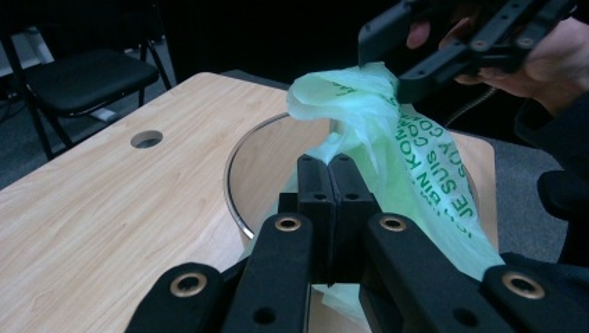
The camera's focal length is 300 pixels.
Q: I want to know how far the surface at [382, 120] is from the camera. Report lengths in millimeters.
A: 150
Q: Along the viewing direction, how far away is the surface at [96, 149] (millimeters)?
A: 468
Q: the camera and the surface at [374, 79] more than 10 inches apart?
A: No.
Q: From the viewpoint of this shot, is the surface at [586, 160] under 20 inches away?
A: Yes.
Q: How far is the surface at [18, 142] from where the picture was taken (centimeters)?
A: 147.9
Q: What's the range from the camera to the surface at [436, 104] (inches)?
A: 50.3
